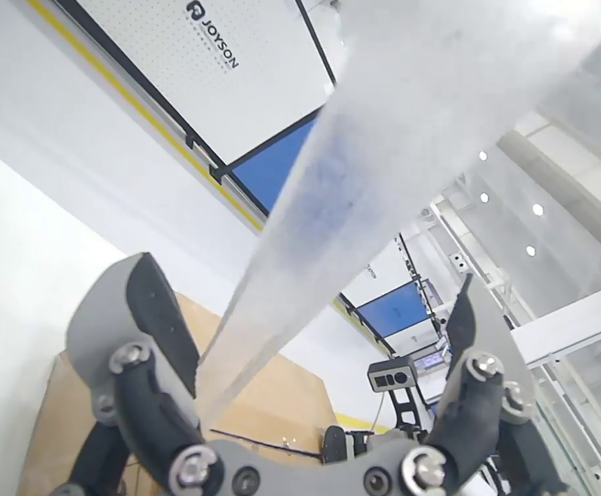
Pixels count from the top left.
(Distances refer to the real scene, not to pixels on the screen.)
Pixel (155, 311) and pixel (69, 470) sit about 9.0 inches from each other.
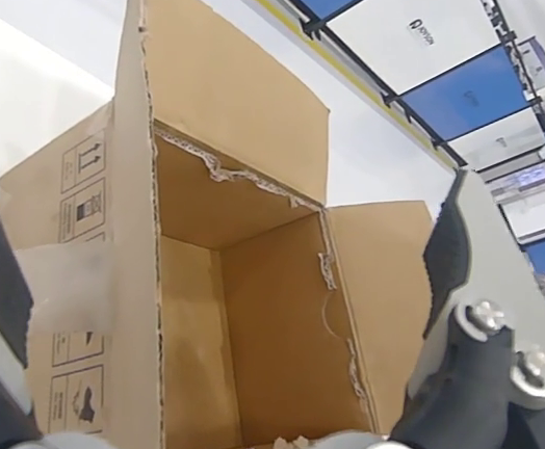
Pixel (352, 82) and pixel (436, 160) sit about 59.7 inches from each other.
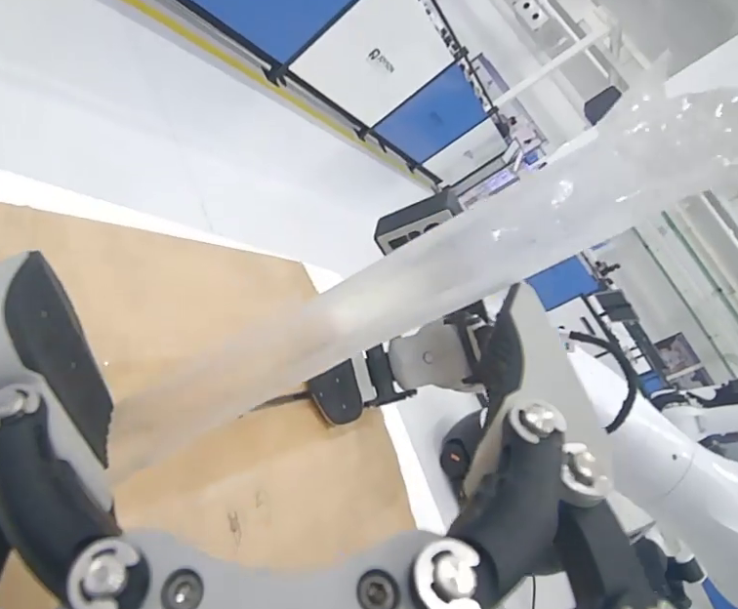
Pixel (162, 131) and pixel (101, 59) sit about 14.3 inches from each other.
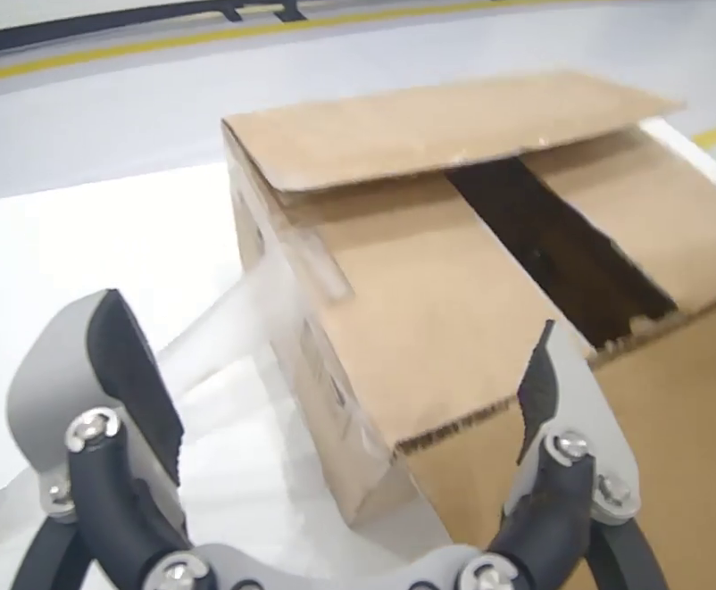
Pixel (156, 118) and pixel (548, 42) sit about 79.7 inches from each other.
